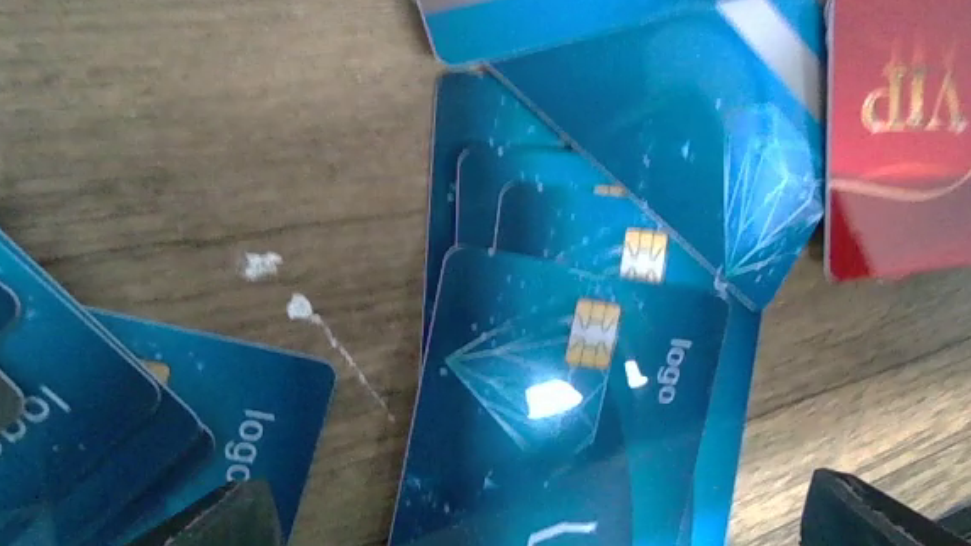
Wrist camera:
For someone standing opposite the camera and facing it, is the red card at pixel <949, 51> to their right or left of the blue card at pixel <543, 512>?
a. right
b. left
b

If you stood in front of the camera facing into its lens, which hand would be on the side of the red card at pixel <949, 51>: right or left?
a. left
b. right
a

